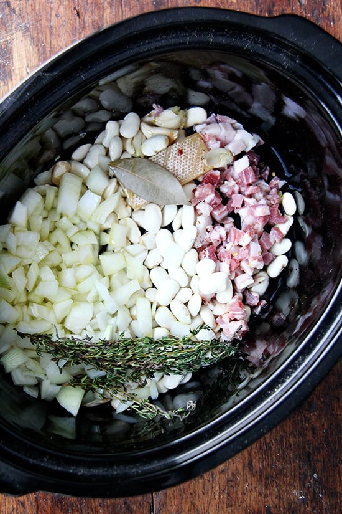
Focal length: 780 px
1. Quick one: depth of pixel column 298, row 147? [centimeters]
59.7
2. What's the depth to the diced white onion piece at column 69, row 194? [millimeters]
596
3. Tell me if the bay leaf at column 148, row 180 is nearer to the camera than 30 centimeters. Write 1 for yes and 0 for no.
0
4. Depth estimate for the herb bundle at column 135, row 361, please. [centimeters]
55.3
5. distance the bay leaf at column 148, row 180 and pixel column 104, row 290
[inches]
3.5
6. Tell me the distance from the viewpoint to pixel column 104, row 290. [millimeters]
591
